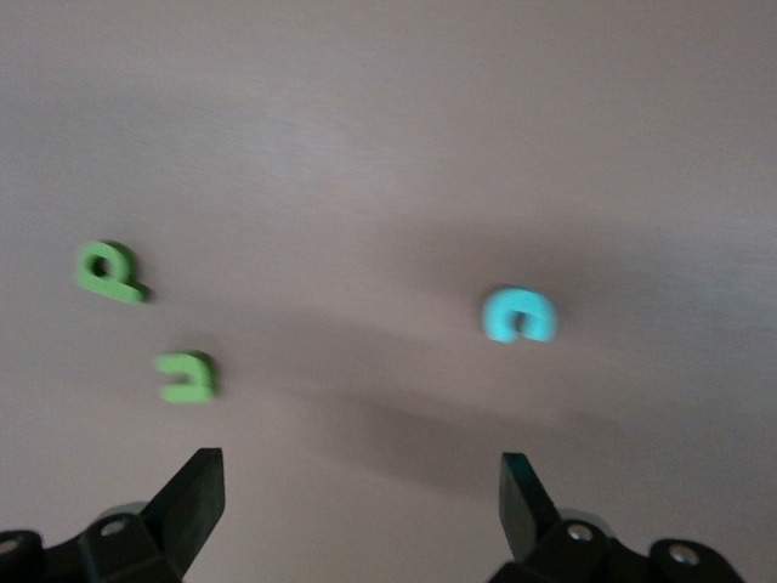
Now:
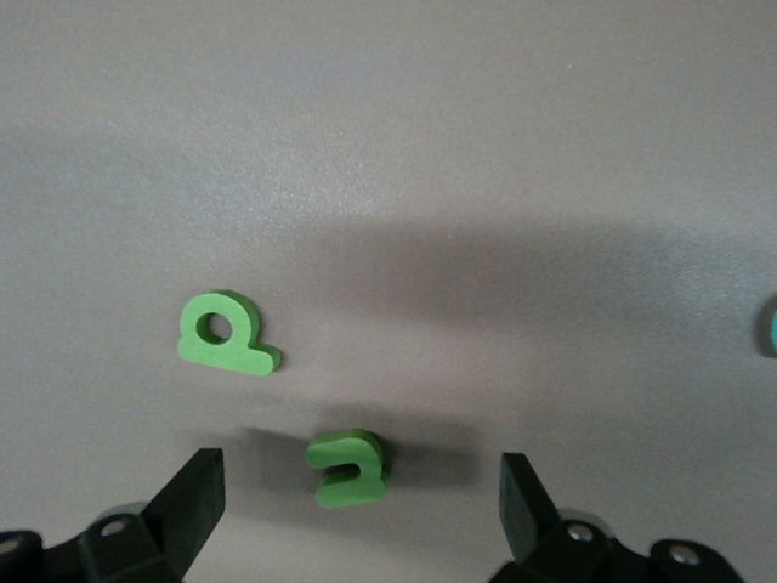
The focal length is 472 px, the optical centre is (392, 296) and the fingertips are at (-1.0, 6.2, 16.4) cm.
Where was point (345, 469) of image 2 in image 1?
[183, 376]
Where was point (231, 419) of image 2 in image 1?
[104, 331]
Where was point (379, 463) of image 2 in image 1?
[207, 375]
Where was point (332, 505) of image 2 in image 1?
[173, 400]
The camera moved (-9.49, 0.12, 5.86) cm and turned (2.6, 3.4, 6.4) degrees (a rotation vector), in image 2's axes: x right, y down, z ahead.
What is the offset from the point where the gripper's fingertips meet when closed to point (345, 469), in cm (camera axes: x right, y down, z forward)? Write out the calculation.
In image 1: (183, 376)
Lens distortion: small
With the camera's turn undone = (183, 376) rotated by (-2.6, -3.4, -6.4) degrees = (158, 426)
Disparity in x = 158 - 345 = -187 px
Pixels from centre = 158 - 392 = -234 px
Depth = (focal length * move right - pixels from centre * move ahead) / disparity = (472 * (-9.49) - (-234) * 5.86) / (-187) = (-4479.28 - (-1371.24)) / (-187) = -3108.04 / (-187) = 16.6 cm
Right of the camera = (x - centre x) * depth / focal length = (345 - 392) * 16.6 / 472 = -1.7 cm
Down from the camera = (y - centre y) * depth / focal length = (469 - 296) * 16.6 / 472 = 6.1 cm
Offset = (right, down, depth) - fingertips = (-1.7, 6.1, 16.6) - (-1.0, 6.2, 16.4) = (-0.7, -0.1, 0.2) cm
If I closed now, would that point be between the fingertips? yes
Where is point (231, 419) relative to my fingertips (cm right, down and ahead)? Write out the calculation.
In image 1: (104, 331)
Lens distortion: small
With the camera's turn undone = (104, 331) rotated by (-2.6, -3.4, -6.4) degrees = (69, 389)
Disparity in x = 69 - 231 = -162 px
Pixels from centre = 69 - 392 = -323 px
Depth = (focal length * move right - pixels from centre * move ahead) / disparity = (472 * (-9.49) - (-323) * 5.86) / (-162) = (-4479.28 - (-1892.78)) / (-162) = -2586.5 / (-162) = 16.0 cm
Right of the camera = (x - centre x) * depth / focal length = (231 - 392) * 16.0 / 472 = -5.5 cm
Down from the camera = (y - centre y) * depth / focal length = (419 - 296) * 16.0 / 472 = 4.2 cm
Offset = (right, down, depth) - fingertips = (-5.5, 4.2, 16.0) - (-1.0, 6.2, 16.4) = (-4.5, -2.0, -0.4) cm
If I closed now, would that point be between the fingertips? no
